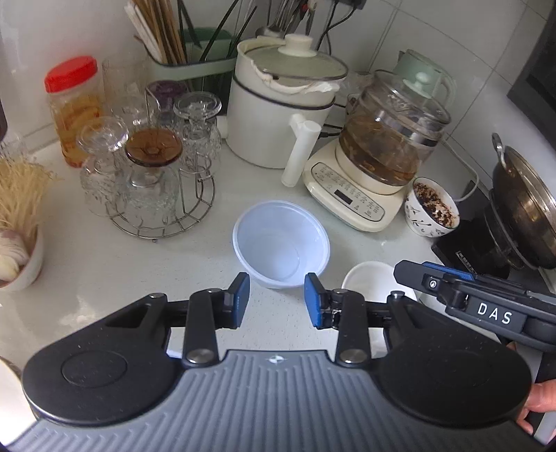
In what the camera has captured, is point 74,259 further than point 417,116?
No

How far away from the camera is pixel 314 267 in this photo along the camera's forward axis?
315 mm

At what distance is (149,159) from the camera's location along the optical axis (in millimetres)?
216

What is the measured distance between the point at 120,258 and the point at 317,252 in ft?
0.834

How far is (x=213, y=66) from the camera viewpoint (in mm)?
372

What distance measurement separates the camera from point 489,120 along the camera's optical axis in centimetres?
59.9

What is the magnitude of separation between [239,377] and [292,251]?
30.5 cm

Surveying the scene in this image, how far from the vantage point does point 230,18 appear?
404mm

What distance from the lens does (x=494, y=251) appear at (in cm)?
45.6

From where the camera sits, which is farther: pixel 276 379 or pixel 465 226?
pixel 465 226

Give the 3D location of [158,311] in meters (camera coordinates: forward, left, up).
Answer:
(0.080, 0.042, -0.032)

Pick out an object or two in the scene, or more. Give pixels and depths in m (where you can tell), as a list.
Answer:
- wire rack [155,237]
- patterned bowl [433,212]
- cream tea maker [379,167]: 0.389 m
- counter [104,264]: 0.274 m
- red-capped jar [75,108]: 0.280 m
- white plate [368,278]: 0.329 m

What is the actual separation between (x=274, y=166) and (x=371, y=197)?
173 mm

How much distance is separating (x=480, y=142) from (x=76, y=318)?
1.095m

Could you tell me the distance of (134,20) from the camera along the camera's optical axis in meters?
0.240

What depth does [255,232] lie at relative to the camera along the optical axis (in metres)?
0.342

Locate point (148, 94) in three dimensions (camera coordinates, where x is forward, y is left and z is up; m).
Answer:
(0.285, 0.171, 0.165)

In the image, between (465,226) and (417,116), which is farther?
(465,226)
